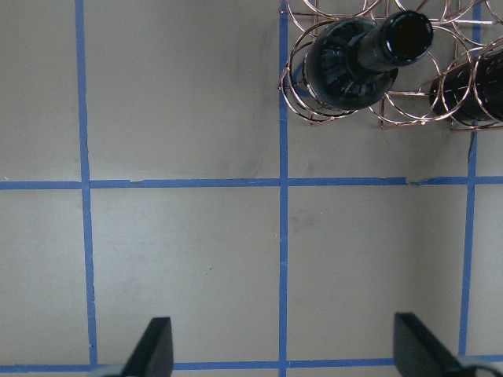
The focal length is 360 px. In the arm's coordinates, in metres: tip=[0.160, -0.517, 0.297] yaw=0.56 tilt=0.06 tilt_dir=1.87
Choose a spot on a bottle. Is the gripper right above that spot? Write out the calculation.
Bottle: pixel (355, 56)
Going straight down, the gripper lands at: (260, 226)
Offset right in the picture ~ 0.058 m
Offset up in the picture ~ 0.142 m
Picture right, in the arm's axes = (cos(yaw), sin(yaw)) = (cos(0.56), sin(0.56)) = (0.847, 0.531)
Picture up, in the arm's axes = (-sin(yaw), cos(yaw)) = (-0.531, 0.847)
Move = offset right * picture right + offset up * picture up = 0.058 * (0.847, 0.531) + 0.142 * (-0.531, 0.847) = (-0.026, 0.151) m
New position = tip + move = (0.160, -0.517) + (-0.026, 0.151) = (0.134, -0.366) m
Length of the move = sqrt((-0.026)**2 + 0.151**2) = 0.153 m
Lined up (within 0.02 m)? 0.153 >= 0.02, so no
